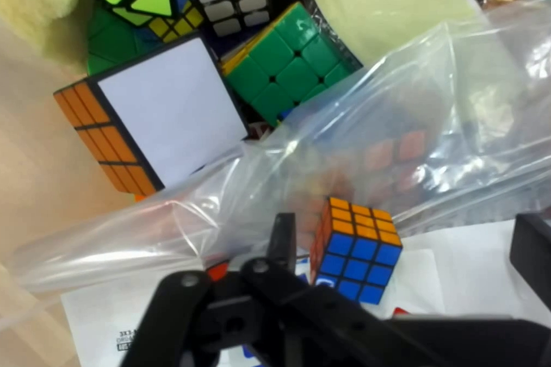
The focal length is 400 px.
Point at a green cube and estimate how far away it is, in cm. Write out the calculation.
Position in the image: (272, 54)
Edge pixels: (259, 66), (284, 42)
Apparent span = sqrt((284 - 259)^2 + (66 - 42)^2) = 35 px
True span: about 1.8 cm
Depth = focal length * true span / apparent span = 400 * 1.8 / 35 = 20.6 cm
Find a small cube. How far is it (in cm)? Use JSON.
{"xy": [356, 247], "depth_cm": 15.3}
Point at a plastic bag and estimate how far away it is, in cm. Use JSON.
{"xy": [535, 100], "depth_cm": 17.8}
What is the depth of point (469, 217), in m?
0.185
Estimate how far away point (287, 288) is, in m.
0.104
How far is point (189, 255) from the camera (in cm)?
16.4
